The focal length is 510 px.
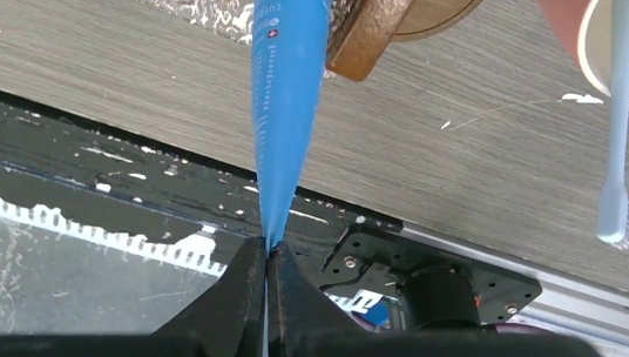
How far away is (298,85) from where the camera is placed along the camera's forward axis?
17.0cm

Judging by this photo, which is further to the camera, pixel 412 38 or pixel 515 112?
pixel 515 112

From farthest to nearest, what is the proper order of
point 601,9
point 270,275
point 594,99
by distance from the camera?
point 594,99 > point 601,9 > point 270,275

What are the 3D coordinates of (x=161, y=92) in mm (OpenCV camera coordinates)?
(-107, -60, 349)

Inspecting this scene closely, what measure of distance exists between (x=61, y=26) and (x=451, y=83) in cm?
25.8

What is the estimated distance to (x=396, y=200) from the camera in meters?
0.422

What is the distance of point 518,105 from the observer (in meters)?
0.362

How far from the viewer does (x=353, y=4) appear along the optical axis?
211 mm

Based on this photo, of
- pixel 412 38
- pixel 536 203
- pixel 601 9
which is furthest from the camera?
pixel 536 203

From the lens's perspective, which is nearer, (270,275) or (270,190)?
(270,275)

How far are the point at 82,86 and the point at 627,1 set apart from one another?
32.1 centimetres

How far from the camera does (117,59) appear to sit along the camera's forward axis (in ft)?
1.087

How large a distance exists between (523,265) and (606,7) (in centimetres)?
28.1

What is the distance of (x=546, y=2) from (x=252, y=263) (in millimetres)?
217

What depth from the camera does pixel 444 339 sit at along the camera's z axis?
0.034m

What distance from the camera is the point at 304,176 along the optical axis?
403mm

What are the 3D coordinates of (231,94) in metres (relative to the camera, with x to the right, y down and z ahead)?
(-0.058, -0.058, 0.351)

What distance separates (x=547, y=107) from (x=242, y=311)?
335 mm

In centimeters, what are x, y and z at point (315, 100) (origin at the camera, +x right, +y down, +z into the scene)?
(0.0, -2.7, 17.6)

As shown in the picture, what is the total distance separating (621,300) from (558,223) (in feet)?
0.472

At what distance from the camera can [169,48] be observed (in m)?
0.327

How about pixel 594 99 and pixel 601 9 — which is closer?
pixel 601 9

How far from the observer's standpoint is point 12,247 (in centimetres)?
45.0
